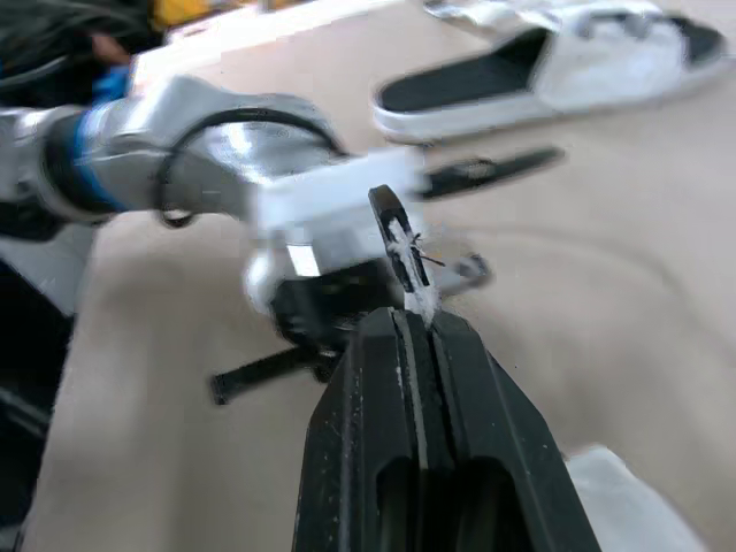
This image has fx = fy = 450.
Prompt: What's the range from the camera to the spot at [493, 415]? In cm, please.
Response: Approximately 6.2 cm.

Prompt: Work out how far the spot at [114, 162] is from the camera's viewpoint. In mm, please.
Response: Depth: 224 mm.

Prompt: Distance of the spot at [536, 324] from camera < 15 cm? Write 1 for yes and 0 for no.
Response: 0

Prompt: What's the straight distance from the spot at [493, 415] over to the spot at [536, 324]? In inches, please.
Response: About 7.4 in apart.

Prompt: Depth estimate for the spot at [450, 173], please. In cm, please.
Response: 15.4 cm or so.

